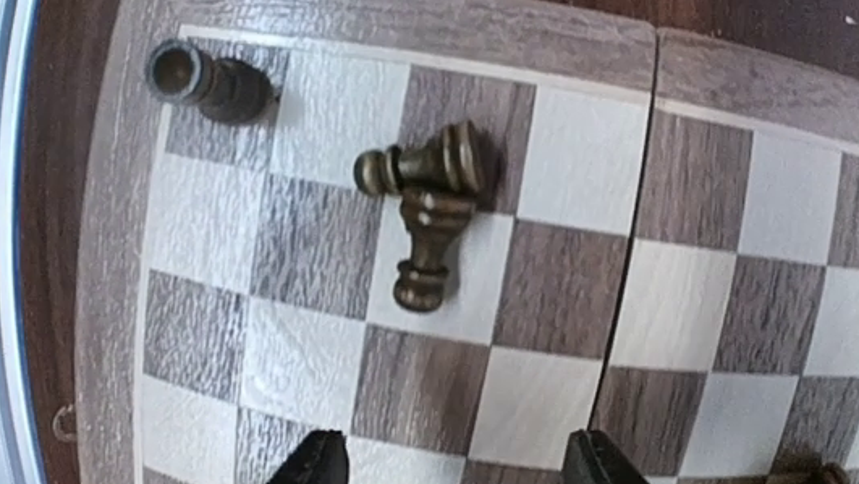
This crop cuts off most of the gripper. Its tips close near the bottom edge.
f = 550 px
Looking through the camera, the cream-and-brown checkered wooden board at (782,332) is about 12.0 centimetres away.
